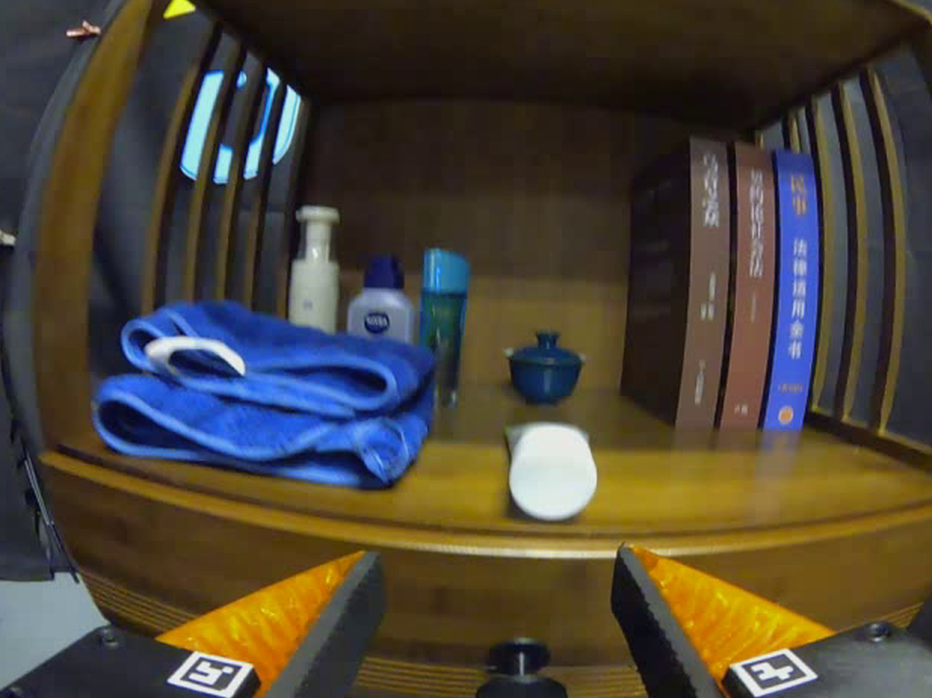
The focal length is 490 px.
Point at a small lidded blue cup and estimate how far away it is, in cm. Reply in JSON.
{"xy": [544, 367], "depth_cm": 41.5}
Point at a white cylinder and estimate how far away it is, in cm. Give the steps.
Position in the image: (552, 470)
Edges: (508, 471), (597, 471)
Size in pixels = 597 - 508 = 89 px
True size ≈ 3.6 cm
Distance from the camera = focal length * true size / size in pixels = 490 * 3.6 / 89 = 19.8 cm
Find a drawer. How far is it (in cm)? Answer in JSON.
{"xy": [490, 615], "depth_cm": 16.9}
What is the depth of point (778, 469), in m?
0.262
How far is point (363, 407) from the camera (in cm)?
23.6
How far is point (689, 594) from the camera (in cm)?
10.6
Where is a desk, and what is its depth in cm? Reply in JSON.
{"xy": [731, 479], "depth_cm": 24.7}
